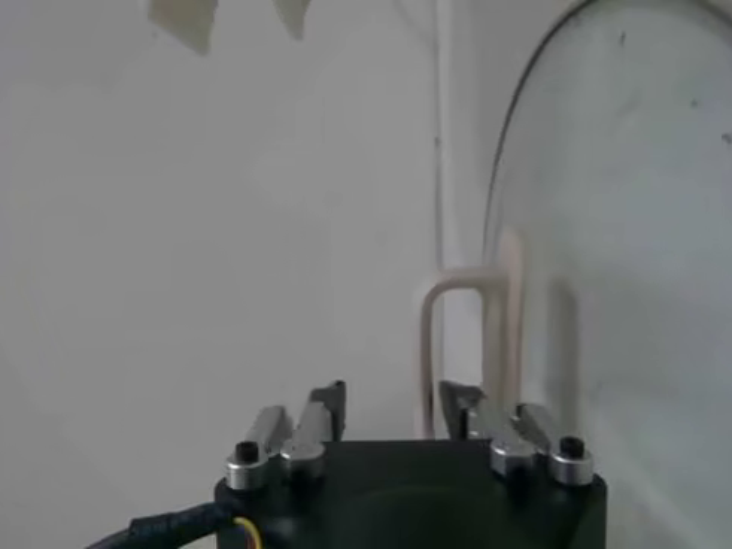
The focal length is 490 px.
- Looking from the camera, how much further away is the point at column 395, row 175 than the point at column 723, row 224? No need to be exact.
- Just about 45 cm.
- How far away from the viewer does the point at column 661, row 60 sit? No need to be exact.
- Somewhere near 15 cm.
- I'd like the distance from the camera to the point at column 278, row 311. No need to be exact.
- Depth: 60 cm.
- How much farther into the scene does the point at column 84, row 279 lie than the point at column 695, row 231? No need to be exact.
- Depth difference is 46 cm.
- Checking: how far is the point at column 723, row 224 from the point at column 695, row 231? No need to be exact.
- That's roughly 1 cm.
